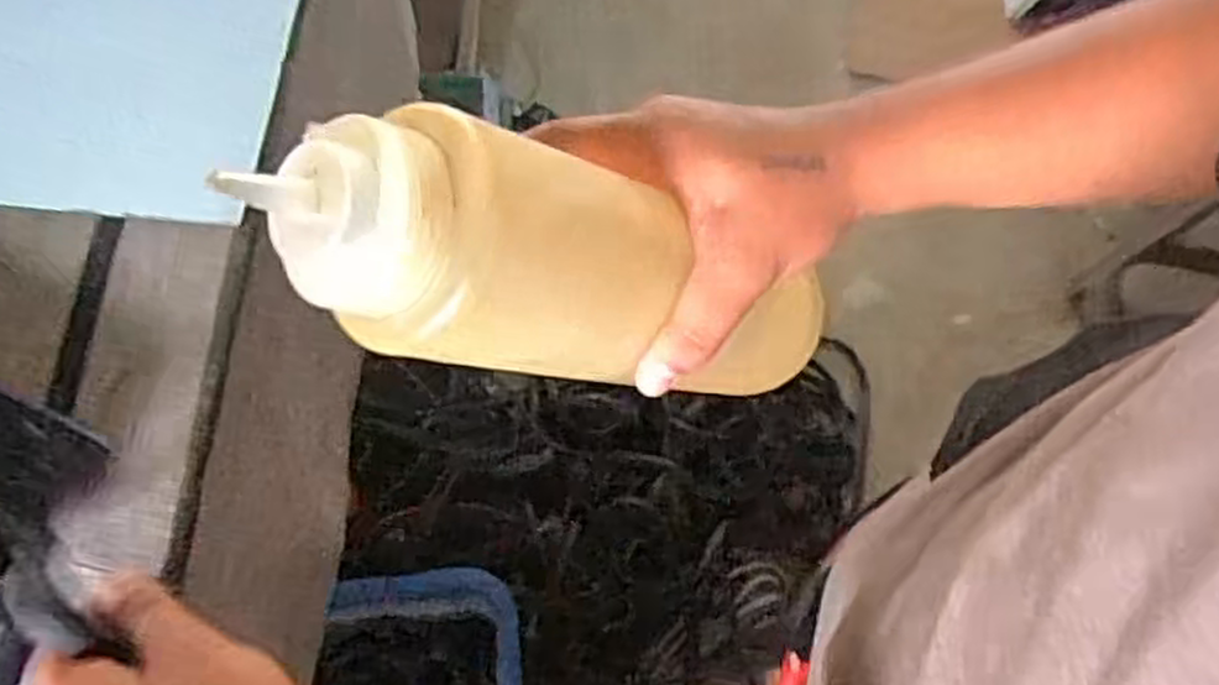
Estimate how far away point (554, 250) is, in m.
0.32
